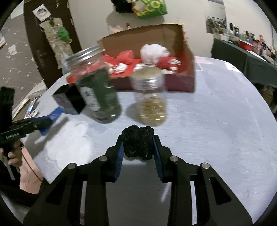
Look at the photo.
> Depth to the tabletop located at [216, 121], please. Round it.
13 cm from the camera.
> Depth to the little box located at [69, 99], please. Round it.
20 cm from the camera.
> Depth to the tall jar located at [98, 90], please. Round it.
14 cm from the camera.
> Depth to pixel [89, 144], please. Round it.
16 cm from the camera.
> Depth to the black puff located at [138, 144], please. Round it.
10 cm from the camera.
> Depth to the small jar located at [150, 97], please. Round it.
13 cm from the camera.
